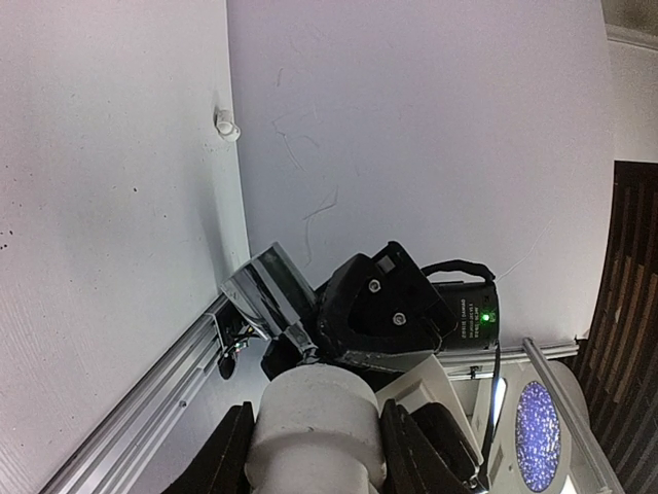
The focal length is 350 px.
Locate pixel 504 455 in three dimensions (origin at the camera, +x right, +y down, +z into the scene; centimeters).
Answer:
(225.8, 263.2, 333.9)

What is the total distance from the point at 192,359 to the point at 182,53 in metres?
0.535

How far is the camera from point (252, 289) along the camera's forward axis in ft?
0.418

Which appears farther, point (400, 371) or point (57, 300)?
point (57, 300)

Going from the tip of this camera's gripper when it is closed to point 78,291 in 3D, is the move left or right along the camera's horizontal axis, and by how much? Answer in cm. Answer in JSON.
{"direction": "left", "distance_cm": 26.9}

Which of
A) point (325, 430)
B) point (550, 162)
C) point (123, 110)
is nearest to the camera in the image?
point (325, 430)

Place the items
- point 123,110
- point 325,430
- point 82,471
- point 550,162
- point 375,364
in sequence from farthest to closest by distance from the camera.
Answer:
point 550,162 → point 123,110 → point 82,471 → point 375,364 → point 325,430

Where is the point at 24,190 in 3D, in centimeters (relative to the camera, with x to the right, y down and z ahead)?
(-28.6, -4.8, 25.1)

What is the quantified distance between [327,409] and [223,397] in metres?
0.649

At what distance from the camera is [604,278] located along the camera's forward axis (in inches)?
78.71

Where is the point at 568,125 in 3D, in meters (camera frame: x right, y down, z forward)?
(0.602, -0.281, 0.673)

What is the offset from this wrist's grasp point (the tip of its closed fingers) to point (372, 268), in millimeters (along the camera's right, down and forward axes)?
(27, -37, 91)

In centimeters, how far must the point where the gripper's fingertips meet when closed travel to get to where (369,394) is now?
1.6

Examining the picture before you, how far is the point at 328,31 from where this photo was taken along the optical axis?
2.334ft

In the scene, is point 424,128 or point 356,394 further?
point 424,128

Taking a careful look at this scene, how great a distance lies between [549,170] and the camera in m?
0.714

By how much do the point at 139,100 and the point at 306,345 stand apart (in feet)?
1.516

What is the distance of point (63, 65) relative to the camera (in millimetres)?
281

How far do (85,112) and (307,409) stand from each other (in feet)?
1.368

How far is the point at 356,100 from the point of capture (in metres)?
0.750

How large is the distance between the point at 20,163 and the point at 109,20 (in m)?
0.238

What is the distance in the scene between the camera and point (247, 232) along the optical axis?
878 millimetres

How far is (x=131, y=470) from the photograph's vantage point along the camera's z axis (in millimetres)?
336

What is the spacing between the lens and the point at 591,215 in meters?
0.720

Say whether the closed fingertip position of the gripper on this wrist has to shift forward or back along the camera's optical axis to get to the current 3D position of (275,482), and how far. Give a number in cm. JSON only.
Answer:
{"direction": "back", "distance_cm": 3.0}

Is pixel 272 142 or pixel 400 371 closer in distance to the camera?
pixel 400 371

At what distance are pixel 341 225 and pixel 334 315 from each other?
69.9 centimetres
